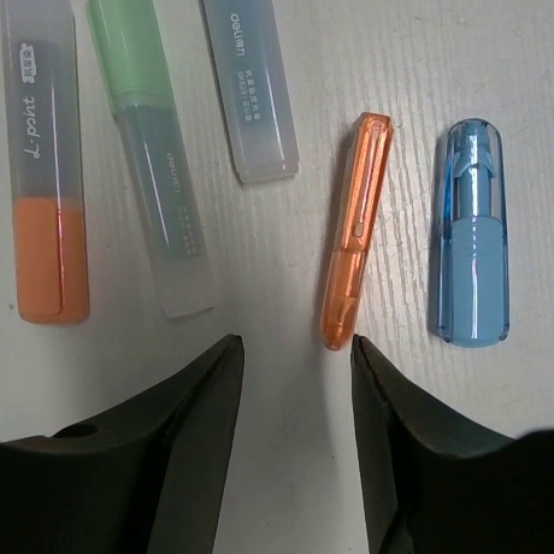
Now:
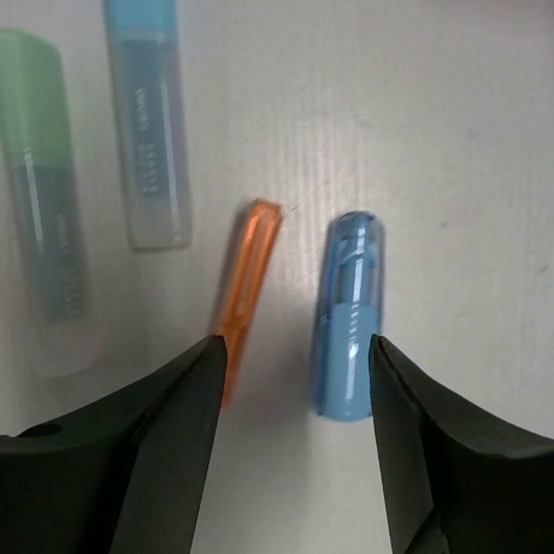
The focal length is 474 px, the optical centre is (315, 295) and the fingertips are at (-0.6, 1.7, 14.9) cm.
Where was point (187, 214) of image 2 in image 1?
[291, 142]
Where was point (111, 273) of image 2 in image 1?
[221, 210]
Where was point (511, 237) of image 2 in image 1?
out of view
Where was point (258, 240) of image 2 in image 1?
[370, 155]
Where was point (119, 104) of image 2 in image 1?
[212, 35]
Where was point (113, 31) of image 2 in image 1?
out of view
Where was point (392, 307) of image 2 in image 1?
[514, 221]
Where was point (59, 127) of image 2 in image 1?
[158, 66]
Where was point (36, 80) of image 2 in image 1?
[132, 19]
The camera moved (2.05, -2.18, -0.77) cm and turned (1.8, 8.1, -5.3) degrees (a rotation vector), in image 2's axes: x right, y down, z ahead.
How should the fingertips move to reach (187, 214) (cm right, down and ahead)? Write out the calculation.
Same point in image 1: (291, 142)
Lens distortion: small
Without the rotation = (291, 142) rotated by (-1.8, -8.1, 5.3) degrees = (237, 151)
Parallax in y = 151 − 214 = -63 px
Pixels from centre = 151 − 295 = -144 px
Depth = (focal length × move down − pixels from centre × move ahead) / parallax = (474 × (-2.18) − (-144) × (-0.77)) / (-63) = (-1033.32 − 110.88) / (-63) = -1144.2 / (-63) = 18.2 cm
Right of the camera = (x − centre x) × depth / focal length = (187 − 315) × 18.2 / 474 = -4.9 cm
Down from the camera = (y − centre y) × depth / focal length = (214 − 295) × 18.2 / 474 = -3.1 cm
From the fingertips = (right, down, depth) − fingertips = (-4.9, -3.1, 18.2) − (-0.6, 1.7, 14.9) = (-4.3, -4.8, 3.3) cm
Would closing now pinch that exact spot? no
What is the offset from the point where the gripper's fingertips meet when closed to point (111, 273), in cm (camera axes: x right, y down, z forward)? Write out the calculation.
Same point in image 1: (221, 210)
Lens distortion: small
Without the rotation = (221, 210) rotated by (-1.8, -8.1, 5.3) degrees = (158, 211)
Parallax in y = 211 − 273 = -62 px
Pixels from centre = 211 − 295 = -84 px
Depth = (focal length × move down − pixels from centre × move ahead) / parallax = (474 × (-2.18) − (-84) × (-0.77)) / (-62) = (-1033.32 − 64.68) / (-62) = -1098 / (-62) = 17.7 cm
Right of the camera = (x − centre x) × depth / focal length = (111 − 315) × 17.7 / 474 = -7.6 cm
Down from the camera = (y − centre y) × depth / focal length = (273 − 295) × 17.7 / 474 = -0.8 cm
From the fingertips = (right, down, depth) − fingertips = (-7.6, -0.8, 17.7) − (-0.6, 1.7, 14.9) = (-7.0, -2.5, 2.8) cm
Would closing now pinch that exact spot? no
